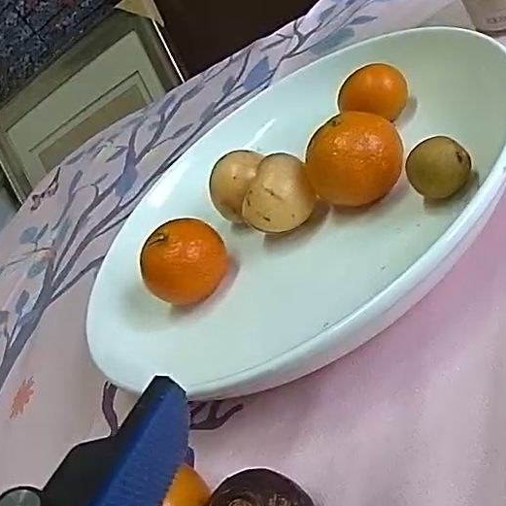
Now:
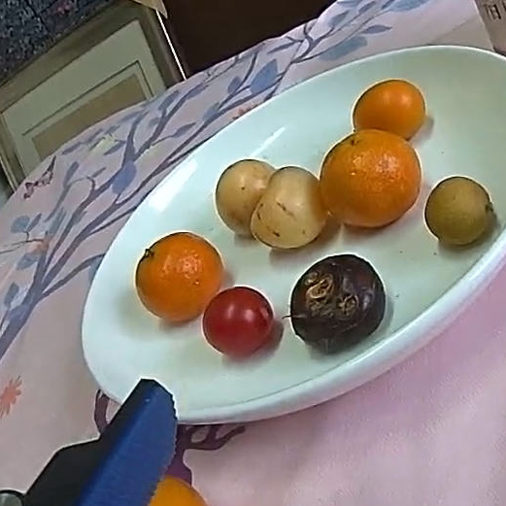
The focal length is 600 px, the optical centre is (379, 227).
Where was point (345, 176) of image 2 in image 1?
[327, 156]
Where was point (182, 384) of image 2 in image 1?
[188, 368]
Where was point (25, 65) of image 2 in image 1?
[27, 82]
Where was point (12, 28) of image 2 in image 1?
[11, 47]
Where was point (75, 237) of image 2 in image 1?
[81, 241]
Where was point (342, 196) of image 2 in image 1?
[327, 177]
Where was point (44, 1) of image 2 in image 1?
[41, 19]
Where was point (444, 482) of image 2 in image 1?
[431, 441]
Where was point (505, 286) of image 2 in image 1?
[487, 251]
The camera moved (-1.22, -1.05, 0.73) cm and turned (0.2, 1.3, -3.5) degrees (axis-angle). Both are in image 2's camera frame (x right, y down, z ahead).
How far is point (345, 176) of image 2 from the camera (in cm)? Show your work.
Match in image 1: (327, 156)
Lens distortion: small
Without the rotation = (327, 156) rotated by (-0.2, -1.3, 3.5) degrees = (318, 155)
Disparity in x = 318 − 345 = -27 px
Pixels from centre = 318 − 379 = -61 px
Depth = (focal length × move right − pixels from centre × move ahead) / disparity = (600 × (-1.22) − (-61) × 0.73) / (-27) = (-732 − (-44.53)) / (-27) = -687.47 / (-27) = 25.5 cm
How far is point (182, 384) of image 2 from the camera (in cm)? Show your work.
Match in image 1: (188, 368)
Lens distortion: too large to triangulate
Depth by eye ≈ 25.0 cm
